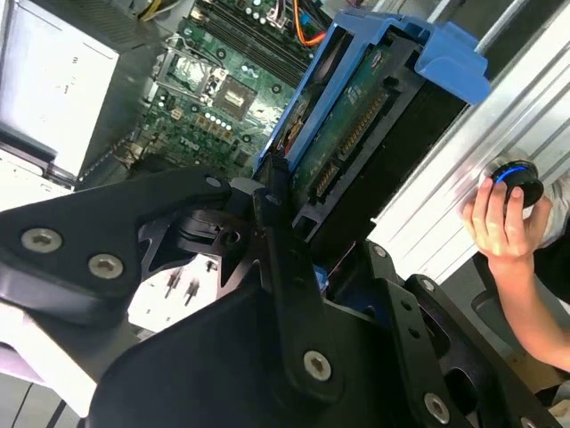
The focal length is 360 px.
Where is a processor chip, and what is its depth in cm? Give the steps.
Location: (234, 98)
Endpoints: (220, 89), (250, 107)
Span in the image = √((250 − 220)² + (107 − 89)²) = 35 px
True span ≈ 4.1 cm
Depth = focal length × true span / span in the image = 360 × 4.1 / 35 = 42.2 cm
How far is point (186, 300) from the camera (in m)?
0.605
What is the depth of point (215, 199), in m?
0.110
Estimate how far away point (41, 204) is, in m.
0.071
